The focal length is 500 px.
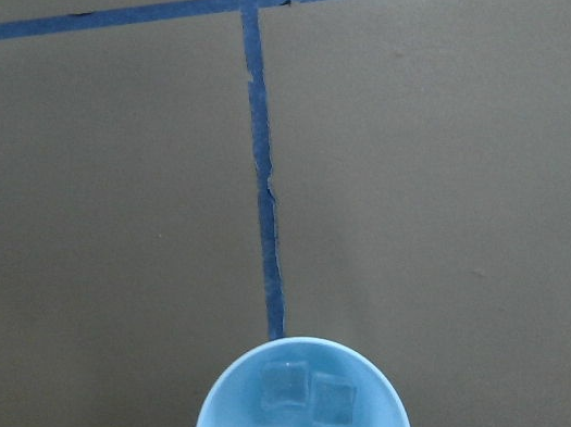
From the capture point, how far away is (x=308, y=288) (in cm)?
26.4

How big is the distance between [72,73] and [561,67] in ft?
0.88

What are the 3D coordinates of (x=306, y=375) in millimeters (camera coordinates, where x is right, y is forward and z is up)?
(10, 249, -81)

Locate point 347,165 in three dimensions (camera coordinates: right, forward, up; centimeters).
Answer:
(3.3, 27.1, 2.6)

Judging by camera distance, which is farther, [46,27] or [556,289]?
[46,27]

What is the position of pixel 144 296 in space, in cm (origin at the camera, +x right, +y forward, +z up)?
(-7.5, 26.7, -4.4)

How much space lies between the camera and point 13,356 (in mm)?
267

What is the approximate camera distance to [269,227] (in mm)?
269

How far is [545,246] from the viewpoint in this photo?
0.26m

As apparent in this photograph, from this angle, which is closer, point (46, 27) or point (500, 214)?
point (500, 214)

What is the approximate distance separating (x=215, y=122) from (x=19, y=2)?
136 mm

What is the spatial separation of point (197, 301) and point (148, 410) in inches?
2.42

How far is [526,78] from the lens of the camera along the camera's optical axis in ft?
0.89

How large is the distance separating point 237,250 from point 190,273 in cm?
2.8

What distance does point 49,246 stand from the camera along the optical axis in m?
0.27

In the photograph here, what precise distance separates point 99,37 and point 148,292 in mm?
147

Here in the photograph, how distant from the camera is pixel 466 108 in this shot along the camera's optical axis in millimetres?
271

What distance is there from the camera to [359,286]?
26.3 cm

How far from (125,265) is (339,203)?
4.71 inches

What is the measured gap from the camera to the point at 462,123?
27.0cm
